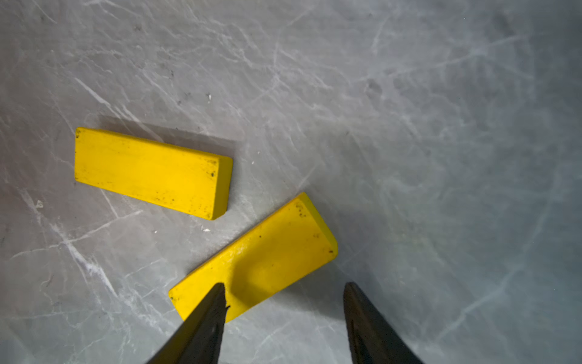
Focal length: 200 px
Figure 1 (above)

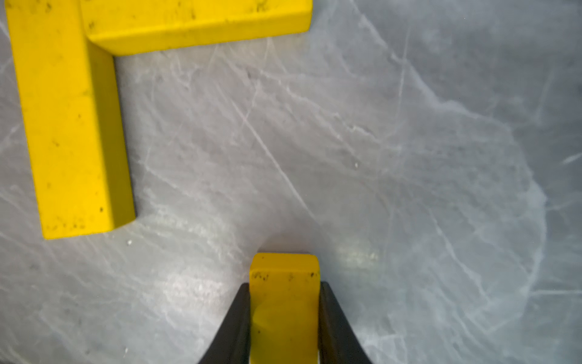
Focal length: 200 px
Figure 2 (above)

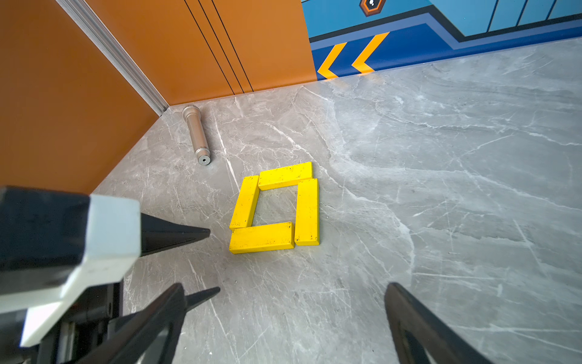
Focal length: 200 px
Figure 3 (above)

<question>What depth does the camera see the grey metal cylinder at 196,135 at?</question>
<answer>around 475 millimetres</answer>
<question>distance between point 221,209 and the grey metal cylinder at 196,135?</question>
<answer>around 212 millimetres</answer>
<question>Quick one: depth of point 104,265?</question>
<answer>around 86 millimetres</answer>
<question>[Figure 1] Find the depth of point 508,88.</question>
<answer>around 83 millimetres</answer>
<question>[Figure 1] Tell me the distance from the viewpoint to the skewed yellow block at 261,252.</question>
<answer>around 97 millimetres</answer>
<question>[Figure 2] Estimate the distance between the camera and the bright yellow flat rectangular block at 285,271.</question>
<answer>around 84 millimetres</answer>
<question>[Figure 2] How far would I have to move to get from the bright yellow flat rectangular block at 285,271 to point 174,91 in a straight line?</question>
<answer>around 90 millimetres</answer>
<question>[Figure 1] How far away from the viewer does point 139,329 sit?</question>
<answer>around 138 millimetres</answer>
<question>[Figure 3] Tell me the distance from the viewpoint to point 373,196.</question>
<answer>around 271 millimetres</answer>
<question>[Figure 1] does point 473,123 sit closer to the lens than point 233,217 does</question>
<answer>yes</answer>
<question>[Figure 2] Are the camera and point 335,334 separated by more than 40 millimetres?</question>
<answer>yes</answer>
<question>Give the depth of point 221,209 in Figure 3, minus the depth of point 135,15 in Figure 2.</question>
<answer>271 millimetres</answer>
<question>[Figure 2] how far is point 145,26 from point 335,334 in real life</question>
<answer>around 125 millimetres</answer>
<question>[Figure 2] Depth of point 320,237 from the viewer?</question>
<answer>around 100 millimetres</answer>
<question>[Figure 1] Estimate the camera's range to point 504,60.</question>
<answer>around 82 millimetres</answer>
